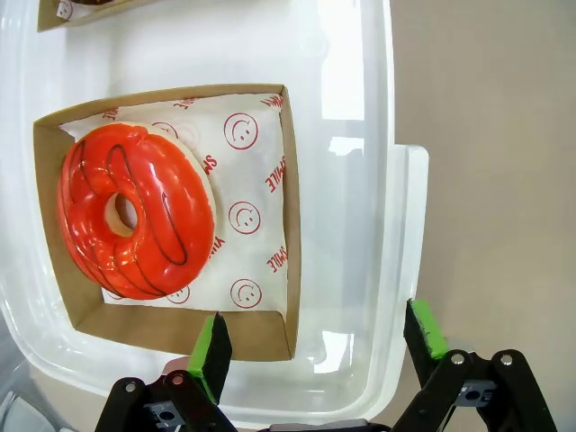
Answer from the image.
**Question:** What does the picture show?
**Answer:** A gripper with green-padded fingers is over a white plastic tray holding a red-orange glazed donut in a paper-lined cardboard box, with part of another box at the top edge.

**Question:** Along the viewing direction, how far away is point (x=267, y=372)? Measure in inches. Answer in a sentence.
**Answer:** The depth is 7.5 inches.

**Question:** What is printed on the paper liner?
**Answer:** Red smiley faces and the word "SMILE"

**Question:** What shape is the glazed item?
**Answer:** A ring with a central hole

